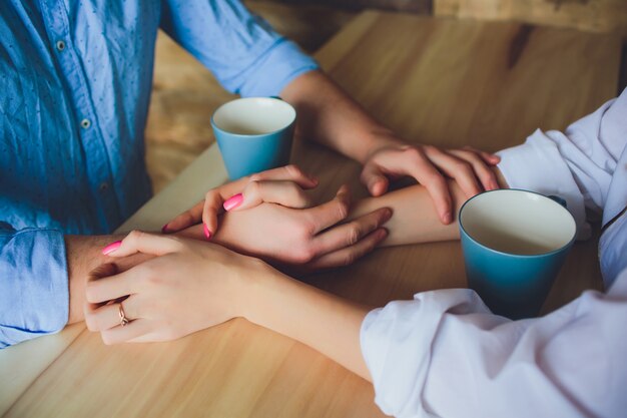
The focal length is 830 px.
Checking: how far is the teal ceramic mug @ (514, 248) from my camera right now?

Approx. 71.7 centimeters

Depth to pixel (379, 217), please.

Approx. 78.7 centimeters

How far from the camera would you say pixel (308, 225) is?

Approx. 76.0 centimeters

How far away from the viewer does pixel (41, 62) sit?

Approx. 87.1 centimeters

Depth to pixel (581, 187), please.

Approx. 79.3 centimeters

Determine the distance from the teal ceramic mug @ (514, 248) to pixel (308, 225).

Approx. 18.4 centimeters

